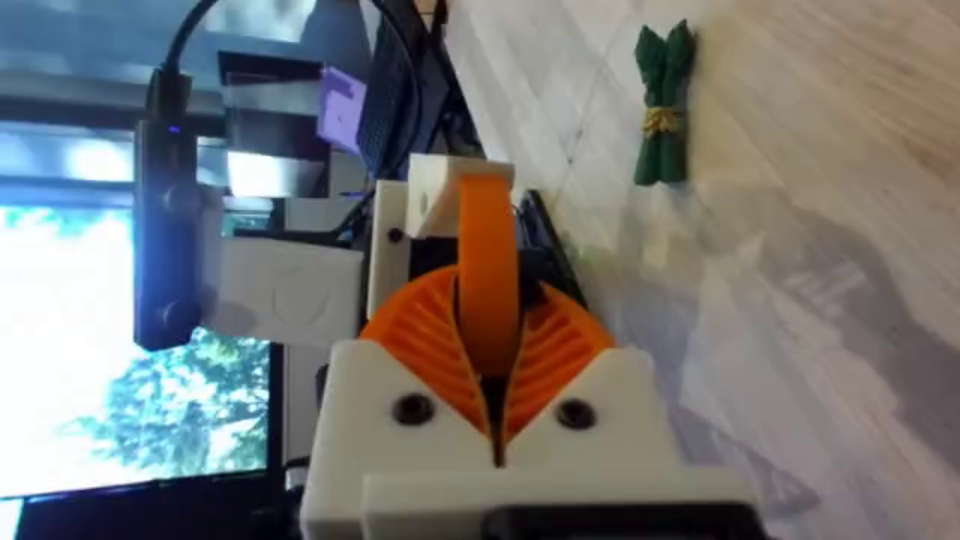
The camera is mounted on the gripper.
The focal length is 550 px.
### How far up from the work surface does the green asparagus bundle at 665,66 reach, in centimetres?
2.6

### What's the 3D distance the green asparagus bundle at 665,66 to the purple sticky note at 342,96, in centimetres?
164.4

